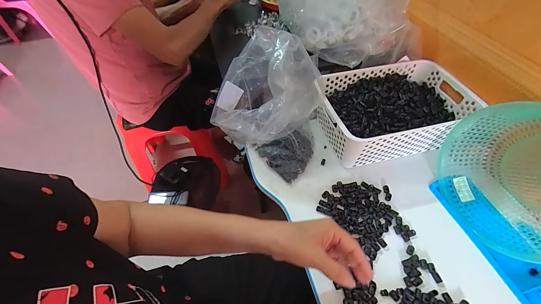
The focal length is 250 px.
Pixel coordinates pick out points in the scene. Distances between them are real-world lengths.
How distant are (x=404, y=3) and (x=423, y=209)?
52.9 centimetres

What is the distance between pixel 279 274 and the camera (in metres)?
0.515

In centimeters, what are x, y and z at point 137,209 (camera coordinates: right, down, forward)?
(-19.3, 8.4, 35.8)

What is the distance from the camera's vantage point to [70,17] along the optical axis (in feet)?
2.151

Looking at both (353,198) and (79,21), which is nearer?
(353,198)

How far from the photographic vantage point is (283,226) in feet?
1.056

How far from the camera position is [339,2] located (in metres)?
0.629

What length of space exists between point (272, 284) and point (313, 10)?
645 mm

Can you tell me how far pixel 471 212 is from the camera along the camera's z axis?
48.1 centimetres

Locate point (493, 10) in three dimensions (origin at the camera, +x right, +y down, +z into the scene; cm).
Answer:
(43.9, -27.8, 48.6)

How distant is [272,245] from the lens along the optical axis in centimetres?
30.9

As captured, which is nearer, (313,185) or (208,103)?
(313,185)

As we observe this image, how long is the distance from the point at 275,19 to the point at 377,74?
39.5cm

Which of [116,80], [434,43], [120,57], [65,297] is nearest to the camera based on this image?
[65,297]

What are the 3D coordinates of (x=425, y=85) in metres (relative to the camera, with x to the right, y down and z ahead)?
(0.401, -0.172, 0.640)

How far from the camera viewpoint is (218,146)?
1183mm

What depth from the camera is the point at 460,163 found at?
1.683ft

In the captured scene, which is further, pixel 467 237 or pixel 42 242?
pixel 467 237

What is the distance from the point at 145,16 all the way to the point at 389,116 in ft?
2.009

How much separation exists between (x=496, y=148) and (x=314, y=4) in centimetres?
50.6

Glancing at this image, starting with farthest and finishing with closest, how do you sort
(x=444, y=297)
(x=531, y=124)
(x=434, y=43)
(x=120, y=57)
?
(x=120, y=57)
(x=434, y=43)
(x=531, y=124)
(x=444, y=297)

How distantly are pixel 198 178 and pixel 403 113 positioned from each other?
669 millimetres

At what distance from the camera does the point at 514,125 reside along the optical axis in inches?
18.01
